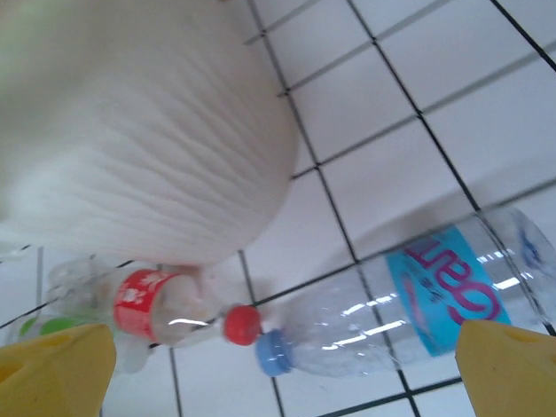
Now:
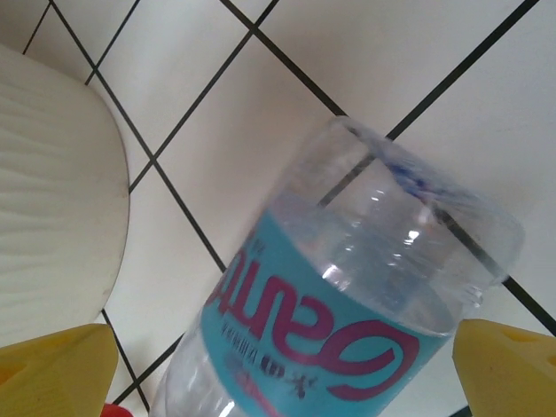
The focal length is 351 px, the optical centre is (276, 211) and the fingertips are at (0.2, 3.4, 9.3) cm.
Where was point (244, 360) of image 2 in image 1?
[411, 274]
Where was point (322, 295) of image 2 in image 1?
[471, 264]
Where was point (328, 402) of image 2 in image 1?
[443, 312]
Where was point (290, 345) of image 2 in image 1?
[441, 276]
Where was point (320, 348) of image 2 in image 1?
[456, 284]
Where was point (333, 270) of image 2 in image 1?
[483, 258]
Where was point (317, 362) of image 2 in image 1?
[450, 290]
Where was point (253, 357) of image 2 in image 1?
[417, 274]
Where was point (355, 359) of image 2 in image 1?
[468, 299]
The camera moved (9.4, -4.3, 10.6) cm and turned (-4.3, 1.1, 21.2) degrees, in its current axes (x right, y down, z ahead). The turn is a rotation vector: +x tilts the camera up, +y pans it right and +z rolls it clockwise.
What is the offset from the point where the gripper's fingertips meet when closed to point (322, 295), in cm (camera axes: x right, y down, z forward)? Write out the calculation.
Same point in image 1: (471, 264)
Lens distortion: small
Without the rotation = (471, 264) rotated by (4.3, -1.1, -21.2) degrees = (463, 166)
Disparity in x = 463 - 322 = 141 px
Pixels from centre = 463 - 276 = 187 px
Depth = (focal length × move right - pixels from centre × move ahead) / disparity = (351 × 9.4 - 187 × 10.6) / 141 = (3299.4 - 1982.2) / 141 = 1317.2 / 141 = 9.3 cm
Right of the camera = (x - centre x) × depth / focal length = (322 - 276) × 9.3 / 351 = 1.2 cm
Down from the camera = (y - centre y) × depth / focal length = (295 - 211) × 9.3 / 351 = 2.2 cm
Offset = (right, down, depth) - fingertips = (1.2, 2.2, 9.3) - (0.2, 3.4, 9.3) = (1.0, -1.2, 0.0) cm
If I closed now, would that point be between the fingertips? maybe
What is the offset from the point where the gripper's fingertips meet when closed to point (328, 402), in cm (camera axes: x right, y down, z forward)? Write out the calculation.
Same point in image 1: (443, 312)
Lens distortion: small
Without the rotation = (443, 312) rotated by (4.3, -1.1, -21.2) degrees = (453, 220)
Disparity in y = 220 - 402 = -182 px
Pixels from centre = 220 - 211 = 9 px
Depth = (focal length × move down - pixels from centre × move ahead) / disparity = (351 × (-4.3) - 9 × 10.6) / (-182) = (-1509.3 - 95.4) / (-182) = -1604.7 / (-182) = 8.8 cm
Right of the camera = (x - centre x) × depth / focal length = (328 - 276) × 8.8 / 351 = 1.3 cm
Down from the camera = (y - centre y) × depth / focal length = (402 - 211) × 8.8 / 351 = 4.8 cm
Offset = (right, down, depth) - fingertips = (1.3, 4.8, 8.8) - (0.2, 3.4, 9.3) = (1.1, 1.4, -0.5) cm
If I closed now, would that point be between the fingertips? maybe
